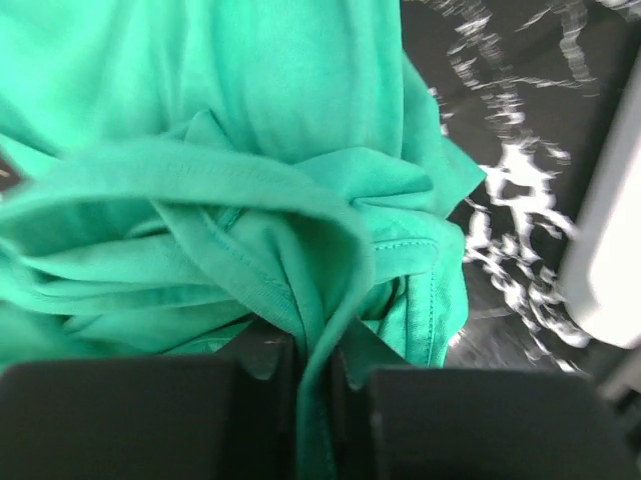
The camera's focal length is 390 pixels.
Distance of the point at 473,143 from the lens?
approximately 18.3 centimetres

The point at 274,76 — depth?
approximately 12.8 centimetres

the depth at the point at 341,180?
approximately 12.1 centimetres

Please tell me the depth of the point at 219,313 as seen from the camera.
approximately 12.0 centimetres

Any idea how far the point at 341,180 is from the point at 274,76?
approximately 4.2 centimetres

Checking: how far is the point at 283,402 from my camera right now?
approximately 7.5 centimetres

